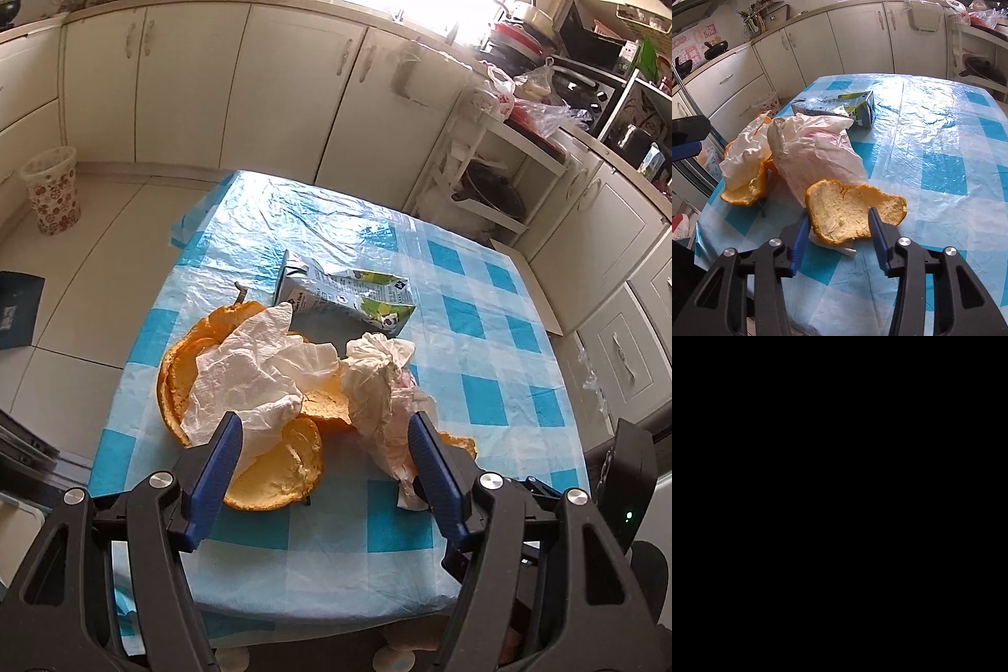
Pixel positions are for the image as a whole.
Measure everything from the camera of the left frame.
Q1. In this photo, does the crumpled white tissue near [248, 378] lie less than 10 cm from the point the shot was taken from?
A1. no

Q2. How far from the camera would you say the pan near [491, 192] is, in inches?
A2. around 37.0 in

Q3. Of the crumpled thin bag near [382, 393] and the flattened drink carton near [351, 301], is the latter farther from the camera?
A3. yes

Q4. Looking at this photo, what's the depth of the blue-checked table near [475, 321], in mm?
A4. around 376 mm

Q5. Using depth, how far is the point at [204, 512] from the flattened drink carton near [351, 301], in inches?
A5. around 8.8 in

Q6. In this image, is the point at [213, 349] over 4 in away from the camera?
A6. yes

